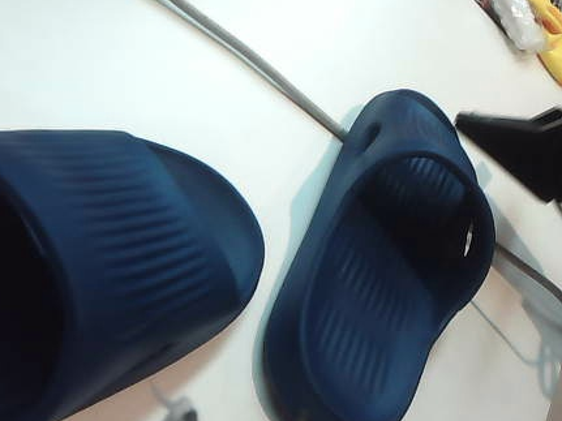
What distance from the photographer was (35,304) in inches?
8.96

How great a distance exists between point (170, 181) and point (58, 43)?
0.405 feet

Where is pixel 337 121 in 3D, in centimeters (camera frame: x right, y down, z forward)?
(4.2, -6.6, 43.9)

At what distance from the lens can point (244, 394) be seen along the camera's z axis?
0.286 m

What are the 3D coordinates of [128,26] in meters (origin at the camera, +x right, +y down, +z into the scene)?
(-0.090, -0.108, 0.351)

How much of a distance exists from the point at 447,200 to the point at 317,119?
112mm

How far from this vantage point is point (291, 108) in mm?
413

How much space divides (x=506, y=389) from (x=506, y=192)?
0.206 m

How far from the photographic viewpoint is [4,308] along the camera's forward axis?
22.0 centimetres

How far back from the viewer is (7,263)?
0.229 metres

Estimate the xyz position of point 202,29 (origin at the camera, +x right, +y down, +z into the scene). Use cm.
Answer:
(-5.2, -12.0, 39.3)

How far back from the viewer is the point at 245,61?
405 mm

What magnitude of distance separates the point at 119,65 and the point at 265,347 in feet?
0.571

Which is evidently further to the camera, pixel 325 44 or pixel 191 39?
pixel 325 44

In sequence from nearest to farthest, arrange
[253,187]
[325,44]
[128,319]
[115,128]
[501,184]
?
1. [128,319]
2. [115,128]
3. [253,187]
4. [325,44]
5. [501,184]

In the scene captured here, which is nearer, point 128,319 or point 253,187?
point 128,319

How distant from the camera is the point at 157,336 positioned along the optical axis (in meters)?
0.216

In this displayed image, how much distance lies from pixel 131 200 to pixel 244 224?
0.084 m

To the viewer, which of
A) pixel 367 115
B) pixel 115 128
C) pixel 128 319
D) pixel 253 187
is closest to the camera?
pixel 128 319

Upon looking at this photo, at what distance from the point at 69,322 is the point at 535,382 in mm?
373

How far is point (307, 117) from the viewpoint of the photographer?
1.375 feet

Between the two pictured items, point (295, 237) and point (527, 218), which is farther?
point (527, 218)

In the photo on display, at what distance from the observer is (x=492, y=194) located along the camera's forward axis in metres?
0.530
